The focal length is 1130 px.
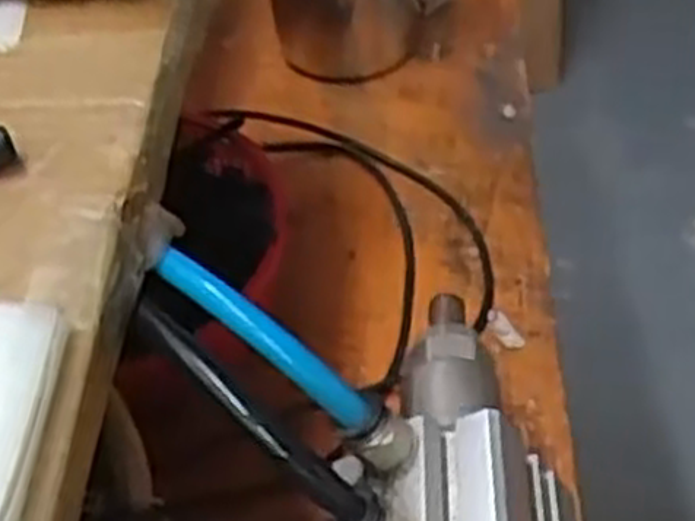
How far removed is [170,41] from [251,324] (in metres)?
0.094

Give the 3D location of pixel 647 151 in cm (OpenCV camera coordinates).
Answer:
(43.2, -15.7, 160.2)

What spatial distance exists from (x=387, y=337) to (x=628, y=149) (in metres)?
1.253

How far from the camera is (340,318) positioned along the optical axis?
1.421 ft

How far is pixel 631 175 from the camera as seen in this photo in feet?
5.092

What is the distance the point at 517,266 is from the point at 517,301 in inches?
0.72

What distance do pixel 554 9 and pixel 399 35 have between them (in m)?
1.083

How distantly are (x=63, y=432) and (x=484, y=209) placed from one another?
0.266 m

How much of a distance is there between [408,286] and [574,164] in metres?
1.128

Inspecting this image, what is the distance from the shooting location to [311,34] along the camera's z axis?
1.752 feet

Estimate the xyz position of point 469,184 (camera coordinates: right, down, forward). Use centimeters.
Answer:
(5.2, -3.2, 47.3)

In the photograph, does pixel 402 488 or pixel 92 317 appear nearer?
pixel 92 317

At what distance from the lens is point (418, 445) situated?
0.280m

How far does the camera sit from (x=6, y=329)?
9.29 inches

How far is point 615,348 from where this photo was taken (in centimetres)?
129.2

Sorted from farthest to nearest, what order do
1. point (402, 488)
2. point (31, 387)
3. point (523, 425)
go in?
point (523, 425)
point (402, 488)
point (31, 387)

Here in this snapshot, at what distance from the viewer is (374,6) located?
1.757 ft

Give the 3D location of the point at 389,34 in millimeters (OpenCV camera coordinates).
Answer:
(20, -107, 540)

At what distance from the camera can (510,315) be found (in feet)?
1.387

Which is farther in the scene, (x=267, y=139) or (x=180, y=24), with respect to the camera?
(x=267, y=139)

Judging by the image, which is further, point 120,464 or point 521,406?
point 521,406

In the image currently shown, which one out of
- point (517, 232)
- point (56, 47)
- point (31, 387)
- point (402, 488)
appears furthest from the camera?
point (517, 232)

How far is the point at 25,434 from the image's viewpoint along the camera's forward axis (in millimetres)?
222
